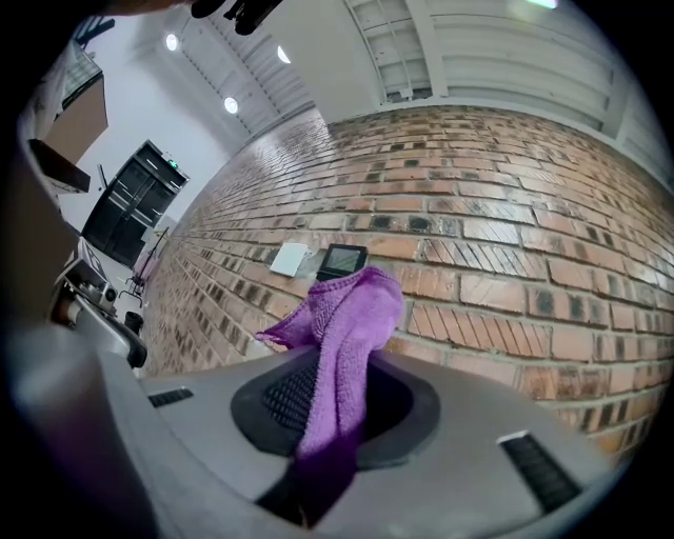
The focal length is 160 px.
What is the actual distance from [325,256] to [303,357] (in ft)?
0.891

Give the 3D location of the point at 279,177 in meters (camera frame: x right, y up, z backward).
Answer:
(-0.308, 0.477, -0.744)

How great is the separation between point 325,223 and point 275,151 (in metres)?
1.301

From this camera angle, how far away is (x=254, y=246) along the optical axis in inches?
20.43

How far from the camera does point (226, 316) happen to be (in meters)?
0.418

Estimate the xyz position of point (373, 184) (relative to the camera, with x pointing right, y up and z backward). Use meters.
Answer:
(0.098, 0.232, -0.408)

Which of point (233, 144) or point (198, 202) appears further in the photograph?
point (233, 144)

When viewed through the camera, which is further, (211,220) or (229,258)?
(211,220)

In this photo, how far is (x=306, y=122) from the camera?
135.3cm

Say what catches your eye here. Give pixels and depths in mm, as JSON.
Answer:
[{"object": "cloth", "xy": [343, 327], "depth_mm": 91}, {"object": "panel", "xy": [343, 260], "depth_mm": 316}]

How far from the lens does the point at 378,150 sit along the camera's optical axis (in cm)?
49.0

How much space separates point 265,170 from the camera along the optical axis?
0.954 meters

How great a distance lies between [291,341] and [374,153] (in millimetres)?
622

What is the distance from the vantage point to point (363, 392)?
7.3 centimetres

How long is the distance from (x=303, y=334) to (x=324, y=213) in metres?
0.378

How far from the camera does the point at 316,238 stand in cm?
39.9

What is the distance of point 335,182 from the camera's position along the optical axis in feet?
1.605

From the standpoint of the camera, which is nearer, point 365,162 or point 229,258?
point 365,162
